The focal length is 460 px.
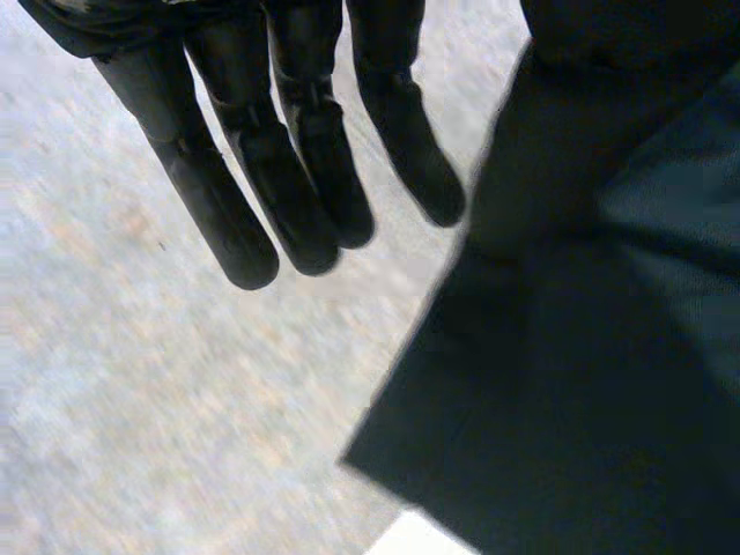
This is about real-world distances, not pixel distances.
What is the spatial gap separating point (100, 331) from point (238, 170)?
213 mm

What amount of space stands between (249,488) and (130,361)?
0.571 ft

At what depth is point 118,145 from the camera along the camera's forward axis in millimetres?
461

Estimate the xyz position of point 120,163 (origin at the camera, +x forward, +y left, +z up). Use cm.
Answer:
(46.0, 25.5, 12.0)

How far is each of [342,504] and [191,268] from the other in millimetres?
289

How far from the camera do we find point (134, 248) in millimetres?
455

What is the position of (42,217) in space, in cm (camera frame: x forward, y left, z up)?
(44.3, 32.4, 6.3)

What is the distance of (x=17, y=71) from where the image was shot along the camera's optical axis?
1.478ft

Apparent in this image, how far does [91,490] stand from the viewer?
432 millimetres

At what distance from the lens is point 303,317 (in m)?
0.477

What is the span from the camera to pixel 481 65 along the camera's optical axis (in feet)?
1.753

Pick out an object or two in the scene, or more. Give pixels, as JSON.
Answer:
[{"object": "cloth", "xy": [578, 382]}]

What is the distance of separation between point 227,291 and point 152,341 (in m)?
0.088

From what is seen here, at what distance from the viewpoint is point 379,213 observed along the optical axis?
0.500m

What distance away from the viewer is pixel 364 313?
488mm
